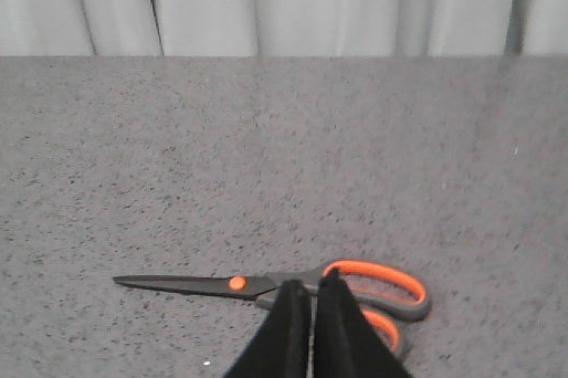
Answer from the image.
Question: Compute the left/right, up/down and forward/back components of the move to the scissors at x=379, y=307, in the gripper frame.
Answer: 1.7 in right; 5.0 in down; 7.3 in forward.

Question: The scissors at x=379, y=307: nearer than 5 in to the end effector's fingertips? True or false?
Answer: False.

